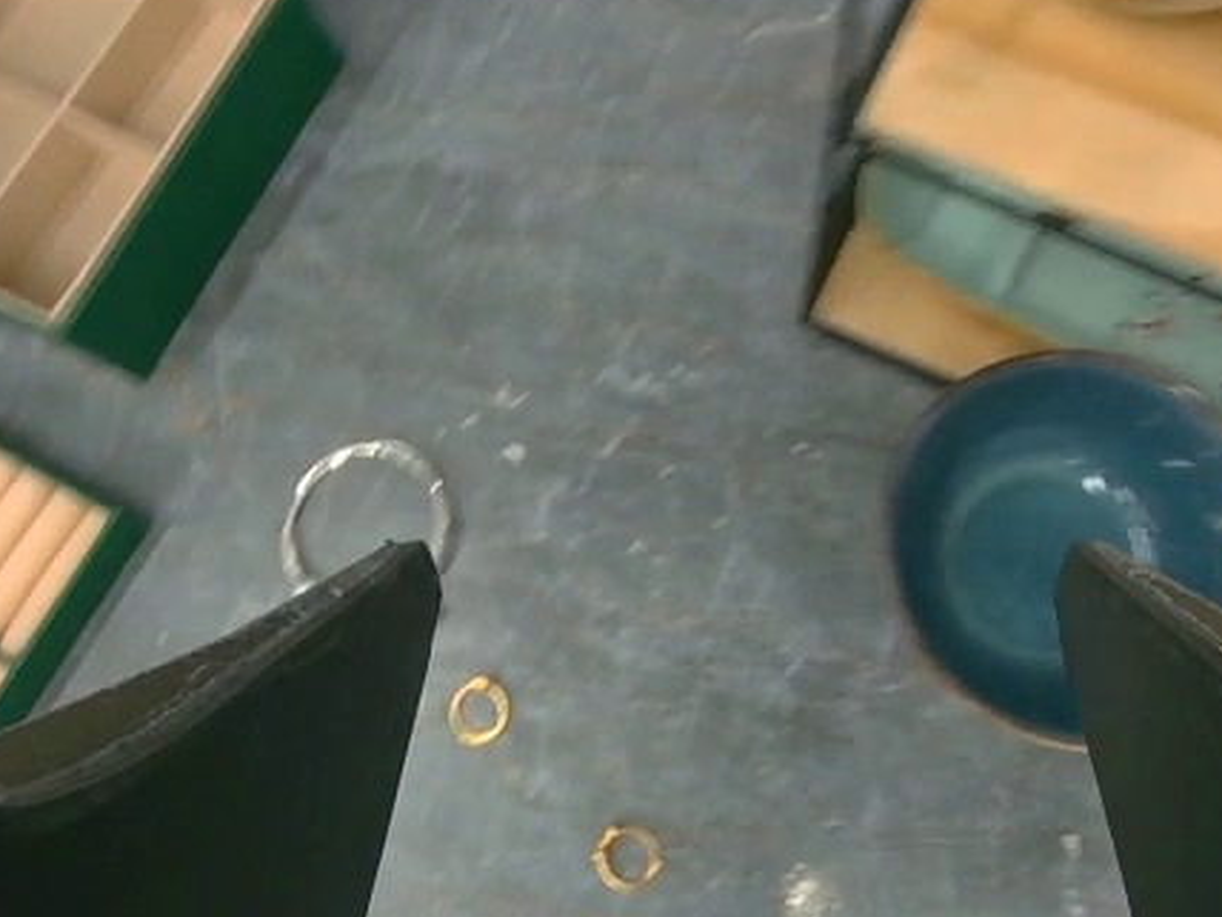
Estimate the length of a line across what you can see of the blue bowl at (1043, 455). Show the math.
Actual size: about 13.1 cm
Edges: (918, 631), (1221, 427)
Apparent size = sqrt((1221 - 918)^2 + (631 - 427)^2) = 365 px
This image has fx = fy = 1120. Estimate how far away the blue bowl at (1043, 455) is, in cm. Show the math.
Distance = focal length * actual size / apparent size = 1120 * 13.1 / 365 = 40.2 cm
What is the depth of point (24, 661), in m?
0.42
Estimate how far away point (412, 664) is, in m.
0.14
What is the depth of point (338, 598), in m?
0.12
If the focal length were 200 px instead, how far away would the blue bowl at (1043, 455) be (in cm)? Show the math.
Distance = focal length * actual size / apparent size = 200 * 13.1 / 365 = 7.2 cm
